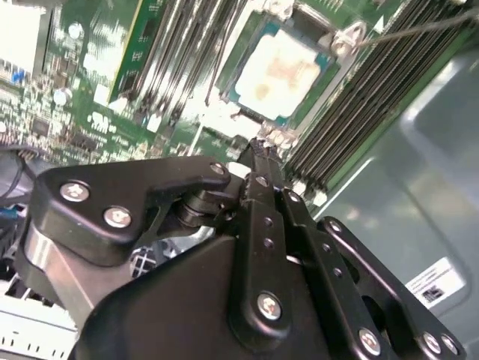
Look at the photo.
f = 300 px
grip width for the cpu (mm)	43
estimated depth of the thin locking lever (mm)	174
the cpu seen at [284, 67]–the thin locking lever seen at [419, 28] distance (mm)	82
